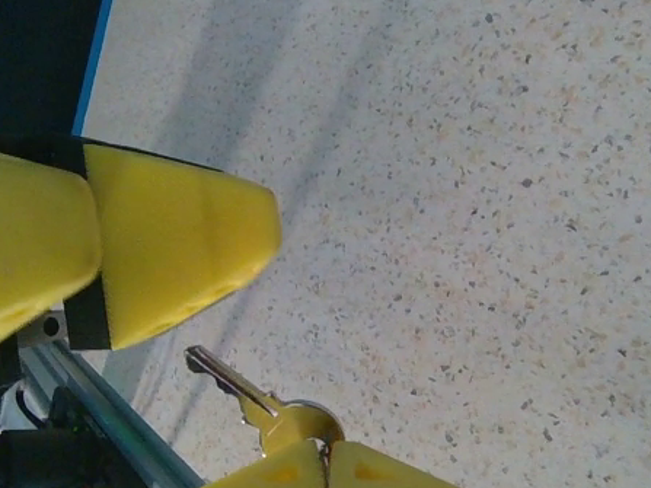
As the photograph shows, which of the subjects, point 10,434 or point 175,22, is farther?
point 175,22

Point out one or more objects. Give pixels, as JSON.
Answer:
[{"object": "small silver metal key", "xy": [242, 392]}]

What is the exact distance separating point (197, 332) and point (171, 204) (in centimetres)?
23.4

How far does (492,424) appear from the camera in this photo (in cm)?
19.8

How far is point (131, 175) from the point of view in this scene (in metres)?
0.147

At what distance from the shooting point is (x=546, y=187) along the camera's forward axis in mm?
200

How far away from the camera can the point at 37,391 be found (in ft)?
1.914

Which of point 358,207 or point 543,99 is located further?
point 358,207

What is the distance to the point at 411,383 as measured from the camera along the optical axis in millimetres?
228

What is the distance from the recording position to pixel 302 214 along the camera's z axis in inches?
11.94

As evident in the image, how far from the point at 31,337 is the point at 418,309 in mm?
142

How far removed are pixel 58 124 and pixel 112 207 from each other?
626 millimetres

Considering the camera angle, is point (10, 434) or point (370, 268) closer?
point (370, 268)

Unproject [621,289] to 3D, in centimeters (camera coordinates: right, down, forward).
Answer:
(9.1, 1.4, 17.5)

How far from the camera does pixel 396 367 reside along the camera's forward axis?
0.235 m

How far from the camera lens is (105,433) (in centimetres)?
43.6

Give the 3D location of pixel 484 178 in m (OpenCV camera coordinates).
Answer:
(0.061, -0.025, 0.221)

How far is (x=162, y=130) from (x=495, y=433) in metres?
0.366
